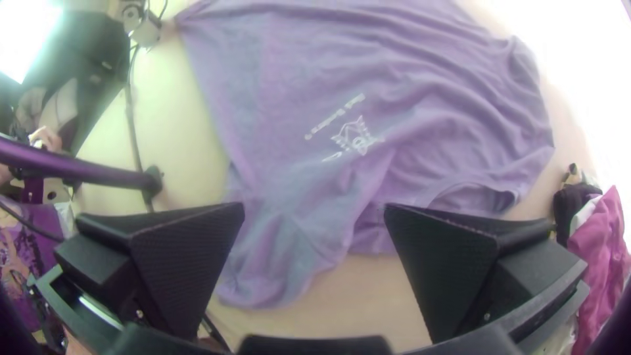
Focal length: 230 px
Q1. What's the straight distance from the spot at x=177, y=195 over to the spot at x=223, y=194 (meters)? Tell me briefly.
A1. Close to 0.080 meters.

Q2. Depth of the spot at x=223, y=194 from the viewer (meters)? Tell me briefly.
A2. About 0.263 meters.

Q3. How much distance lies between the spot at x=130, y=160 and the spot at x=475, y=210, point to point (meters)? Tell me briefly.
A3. Somewhere around 0.531 meters.

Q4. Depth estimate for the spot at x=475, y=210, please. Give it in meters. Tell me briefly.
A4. The camera is 0.216 meters from the spot at x=475, y=210.

